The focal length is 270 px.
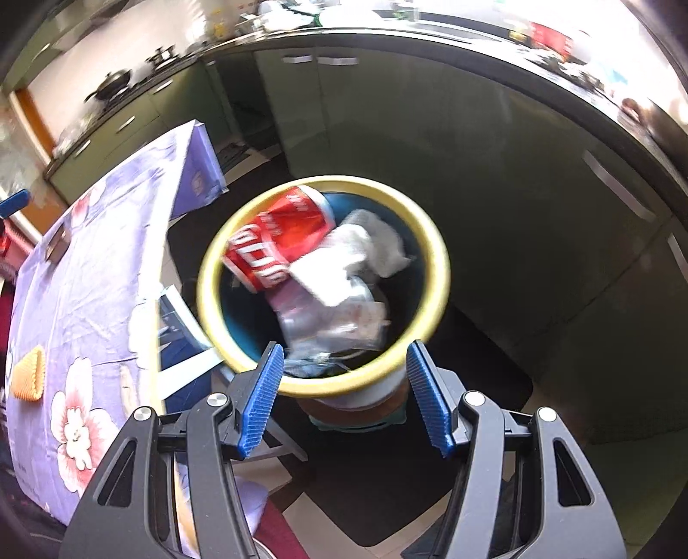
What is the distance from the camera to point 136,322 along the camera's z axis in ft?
0.536

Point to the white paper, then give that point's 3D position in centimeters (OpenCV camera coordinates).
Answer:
[344, 258], at (0.3, -2.5, 26.2)

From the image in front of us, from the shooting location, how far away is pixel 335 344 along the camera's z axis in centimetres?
26.9

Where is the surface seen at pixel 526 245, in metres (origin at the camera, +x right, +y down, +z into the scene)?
(0.355, -0.074, 0.417)

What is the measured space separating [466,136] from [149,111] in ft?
5.895

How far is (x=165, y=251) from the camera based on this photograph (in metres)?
1.200

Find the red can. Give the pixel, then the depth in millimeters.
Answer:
(280, 241), 252 millimeters

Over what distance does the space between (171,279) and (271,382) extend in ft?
4.196

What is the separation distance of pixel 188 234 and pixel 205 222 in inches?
4.53

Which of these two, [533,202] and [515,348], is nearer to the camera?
[533,202]

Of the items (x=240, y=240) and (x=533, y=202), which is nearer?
(x=240, y=240)

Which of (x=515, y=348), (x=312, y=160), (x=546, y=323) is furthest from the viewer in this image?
(x=312, y=160)

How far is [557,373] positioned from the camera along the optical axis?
1.691ft

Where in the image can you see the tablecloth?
(86, 280)

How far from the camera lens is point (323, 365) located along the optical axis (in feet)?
0.882

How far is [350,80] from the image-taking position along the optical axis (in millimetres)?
485

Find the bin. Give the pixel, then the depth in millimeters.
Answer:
(215,267), 249 millimeters

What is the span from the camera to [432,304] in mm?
200

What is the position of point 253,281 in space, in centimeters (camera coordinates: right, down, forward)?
(-8.3, -0.3, 24.2)

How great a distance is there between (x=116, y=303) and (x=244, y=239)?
146 mm

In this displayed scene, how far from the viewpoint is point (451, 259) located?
664 mm
